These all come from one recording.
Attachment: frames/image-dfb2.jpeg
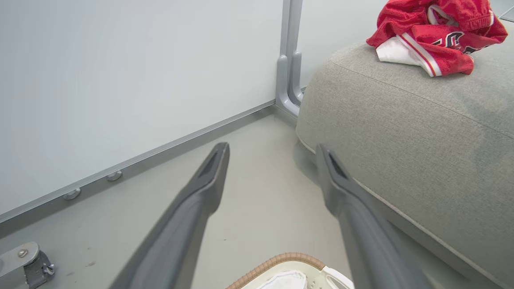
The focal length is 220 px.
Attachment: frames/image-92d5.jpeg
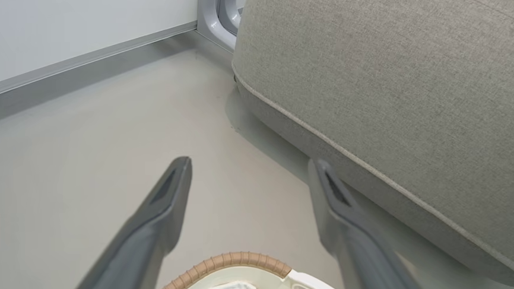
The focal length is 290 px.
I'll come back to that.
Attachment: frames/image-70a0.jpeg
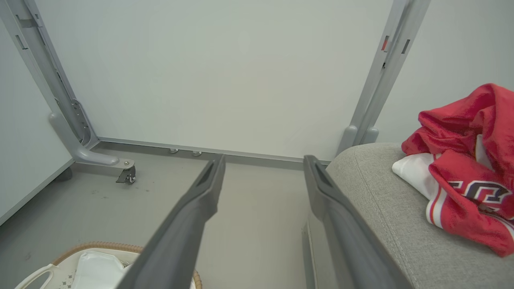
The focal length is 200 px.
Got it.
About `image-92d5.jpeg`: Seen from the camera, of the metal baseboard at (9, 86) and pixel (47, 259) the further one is the metal baseboard at (9, 86).
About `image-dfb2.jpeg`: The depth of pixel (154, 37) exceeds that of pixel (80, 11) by 3.7 in.
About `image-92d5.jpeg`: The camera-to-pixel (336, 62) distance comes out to 13.9 in.
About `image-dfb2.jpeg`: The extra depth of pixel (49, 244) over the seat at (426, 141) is 5.7 in.
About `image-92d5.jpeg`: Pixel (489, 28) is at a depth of 10.8 in.
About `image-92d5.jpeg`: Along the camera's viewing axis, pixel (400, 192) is 15.1 in out.
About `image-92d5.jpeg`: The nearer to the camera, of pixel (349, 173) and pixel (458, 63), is pixel (458, 63).
